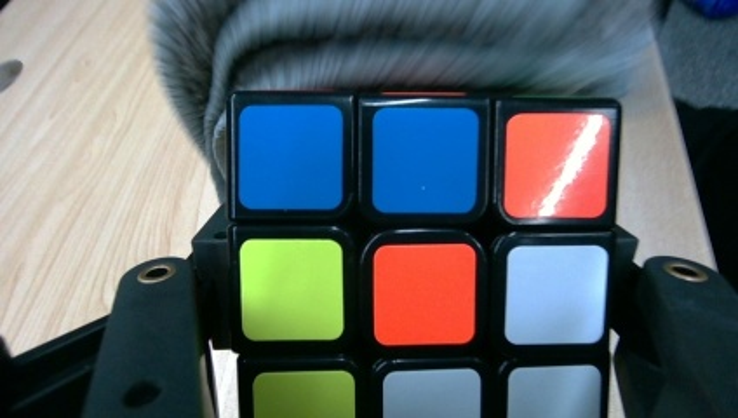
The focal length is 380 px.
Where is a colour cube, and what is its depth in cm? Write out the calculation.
Position in the image: (423, 262)
Edges: (232, 255), (610, 255)
Size in pixels = 610 - 232 = 378 px
True size ≈ 7.1 cm
Depth = focal length · true size / size in pixels = 380 · 7.1 / 378 = 7.1 cm
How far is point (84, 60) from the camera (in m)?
0.326
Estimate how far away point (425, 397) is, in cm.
7.1
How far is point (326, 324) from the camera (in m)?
0.072
